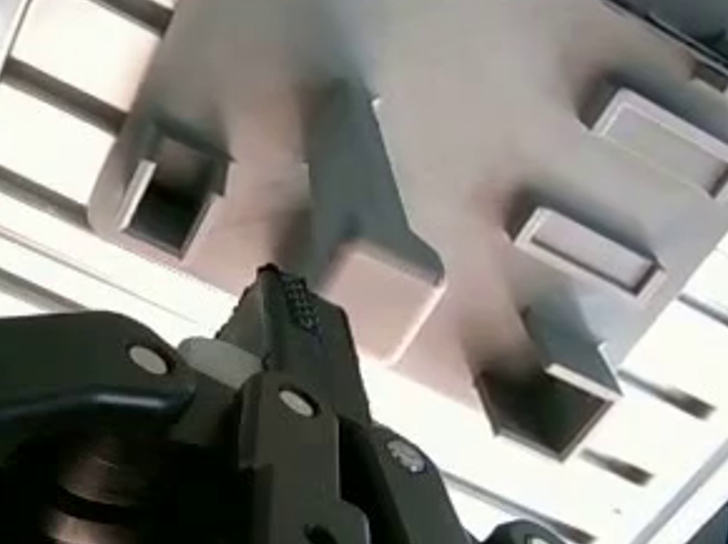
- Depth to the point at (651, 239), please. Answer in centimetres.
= 39.3
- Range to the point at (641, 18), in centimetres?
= 35.3
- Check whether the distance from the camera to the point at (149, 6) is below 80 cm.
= Yes.
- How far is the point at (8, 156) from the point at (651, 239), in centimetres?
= 24.1
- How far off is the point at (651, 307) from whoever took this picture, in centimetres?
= 40.7
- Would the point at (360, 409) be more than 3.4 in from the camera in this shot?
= Yes.
